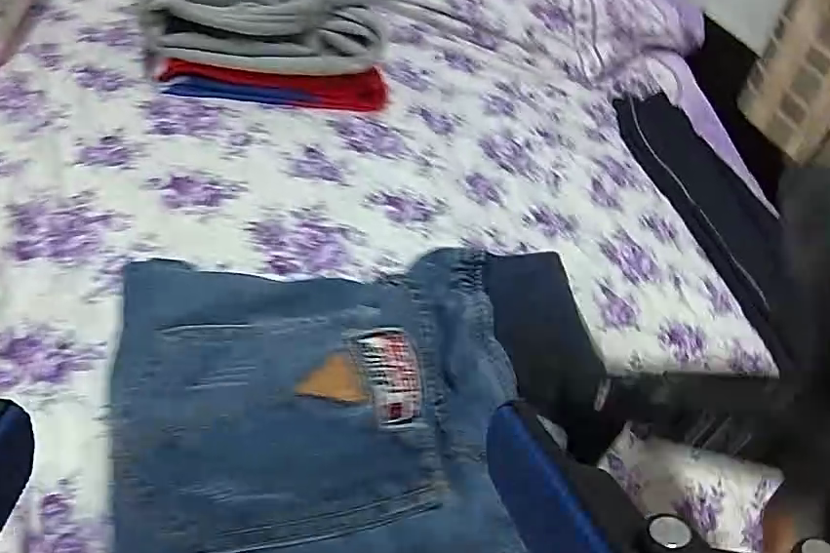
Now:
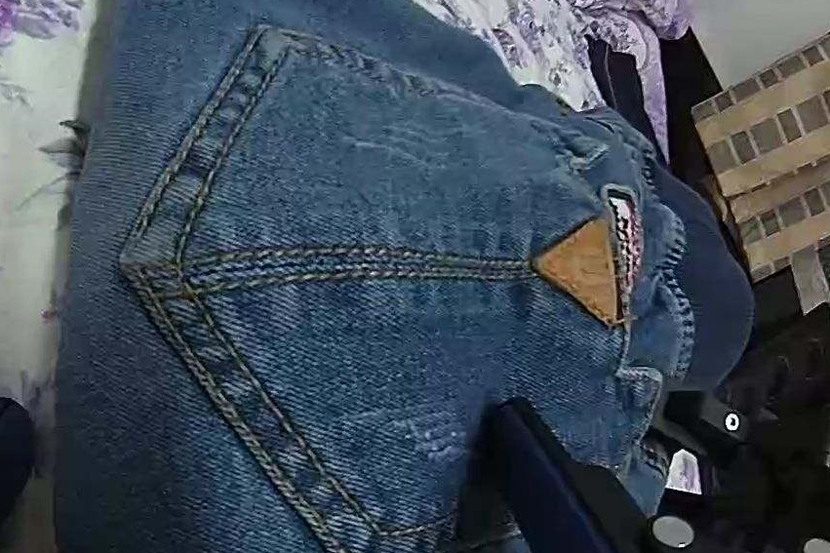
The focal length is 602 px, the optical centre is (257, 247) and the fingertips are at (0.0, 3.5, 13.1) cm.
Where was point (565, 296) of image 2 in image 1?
[322, 399]
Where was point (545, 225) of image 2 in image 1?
[305, 372]
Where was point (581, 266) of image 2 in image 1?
[331, 381]
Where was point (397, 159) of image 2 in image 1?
[226, 379]
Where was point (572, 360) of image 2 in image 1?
[334, 428]
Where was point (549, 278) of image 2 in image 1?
[308, 394]
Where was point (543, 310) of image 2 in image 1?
[307, 410]
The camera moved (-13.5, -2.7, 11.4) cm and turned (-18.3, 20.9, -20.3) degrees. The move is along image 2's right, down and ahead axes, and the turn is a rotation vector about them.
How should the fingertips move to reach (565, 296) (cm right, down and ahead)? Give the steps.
In image 1: (322, 399)
Lens distortion: large, but it has little effect on this depth
Corrected for the turn = (322, 399) rotated by (18.3, -20.9, 20.3) degrees = (79, 181)
Parallax in x = 79 - 565 = -486 px
Pixels from centre = 79 - 257 = -178 px
Depth = (focal length * move right - pixels from centre * move ahead) / parallax = (602 * (-13.5) - (-178) * 11.4) / (-486) = (-8127 - (-2029.2)) / (-486) = -6097.8 / (-486) = 12.5 cm
Right of the camera ≈ 7.0 cm
Down from the camera ≈ 1.1 cm
Offset = (right, down, depth) - fingertips = (7.0, 1.1, 12.5) - (0.0, 3.5, 13.1) = (7.0, -2.4, -0.6) cm
Between the fingers? no
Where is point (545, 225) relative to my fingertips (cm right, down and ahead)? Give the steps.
In image 1: (305, 372)
Lens distortion: large, but it has little effect on this depth
Corrected for the turn = (305, 372) rotated by (18.3, -20.9, 20.3) degrees = (71, 150)
Parallax in x = 71 - 545 = -474 px
Pixels from centre = 71 - 257 = -186 px
Depth = (focal length * move right - pixels from centre * move ahead) / parallax = (602 * (-13.5) - (-186) * 11.4) / (-474) = (-8127 - (-2120.4)) / (-474) = -6006.6 / (-474) = 12.7 cm
Right of the camera ≈ 6.6 cm
Down from the camera ≈ -0.5 cm
Offset = (right, down, depth) - fingertips = (6.6, -0.5, 12.7) - (0.0, 3.5, 13.1) = (6.6, -4.0, -0.4) cm
Between the fingers? no
